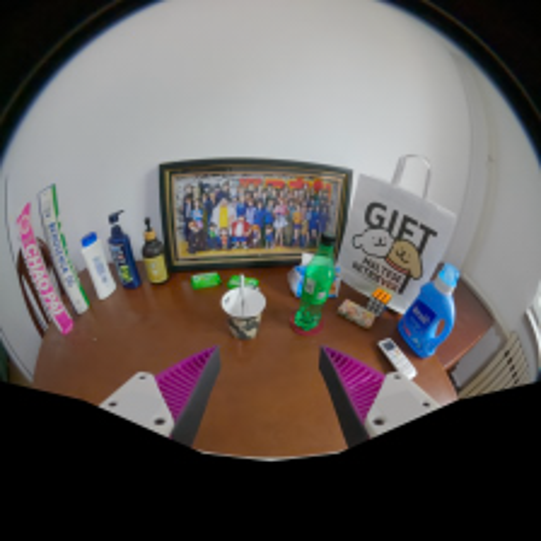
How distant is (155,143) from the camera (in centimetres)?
49.1

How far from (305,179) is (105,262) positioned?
26.90 inches

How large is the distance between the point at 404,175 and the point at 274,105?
2.095 feet

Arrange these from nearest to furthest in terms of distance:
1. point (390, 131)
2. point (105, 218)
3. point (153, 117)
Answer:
point (153, 117) → point (105, 218) → point (390, 131)

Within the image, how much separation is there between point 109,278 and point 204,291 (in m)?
0.32

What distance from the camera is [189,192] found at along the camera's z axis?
0.57m

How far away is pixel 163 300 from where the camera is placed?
0.55m

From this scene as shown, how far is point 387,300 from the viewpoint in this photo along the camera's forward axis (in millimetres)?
535

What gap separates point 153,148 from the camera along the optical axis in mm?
497

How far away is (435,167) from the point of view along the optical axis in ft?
2.41

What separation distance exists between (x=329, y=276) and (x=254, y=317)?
0.567 ft

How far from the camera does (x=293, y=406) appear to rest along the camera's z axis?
342mm

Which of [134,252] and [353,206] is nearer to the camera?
[353,206]

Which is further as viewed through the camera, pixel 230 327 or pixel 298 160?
pixel 298 160

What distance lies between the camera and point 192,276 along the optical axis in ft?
2.00

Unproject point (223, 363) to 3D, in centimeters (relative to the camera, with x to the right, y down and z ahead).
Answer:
(-10.2, 20.0, 41.4)

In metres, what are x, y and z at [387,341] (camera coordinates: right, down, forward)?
(0.302, 0.186, 0.464)

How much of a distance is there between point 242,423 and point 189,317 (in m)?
0.30

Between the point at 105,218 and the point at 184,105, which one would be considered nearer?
the point at 184,105

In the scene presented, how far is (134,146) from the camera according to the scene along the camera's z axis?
0.47 m

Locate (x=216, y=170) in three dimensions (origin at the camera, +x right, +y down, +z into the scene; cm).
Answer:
(-16.0, -29.2, 55.7)

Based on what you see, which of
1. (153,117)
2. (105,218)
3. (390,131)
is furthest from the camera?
(390,131)

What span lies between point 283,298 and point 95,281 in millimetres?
582
